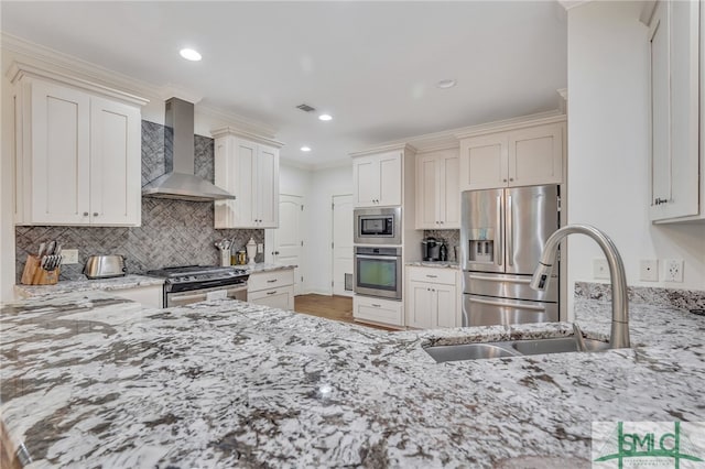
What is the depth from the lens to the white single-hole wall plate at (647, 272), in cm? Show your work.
Edges: (649, 258), (649, 282)
True size across the view ≈ 11.8 cm
Apparent size = 282 − 258 = 24 px
Focal length ≈ 320 px
Depth = focal length × true size ÷ apparent size = 320 × 11.8 ÷ 24 = 157.3 cm
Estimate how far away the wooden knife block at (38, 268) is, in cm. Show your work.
Edges: (23, 270), (60, 270)
True size across the view ≈ 26.4 cm
Apparent size = 60 − 23 = 37 px
Depth = focal length × true size ÷ apparent size = 320 × 26.4 ÷ 37 = 228.3 cm
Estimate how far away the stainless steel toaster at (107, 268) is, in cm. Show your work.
Edges: (83, 268), (126, 266)
True size across the view ≈ 35.4 cm
Apparent size = √((126 − 83)² + (268 − 266)²) = 43 px
Depth = focal length × true size ÷ apparent size = 320 × 35.4 ÷ 43 = 263.4 cm
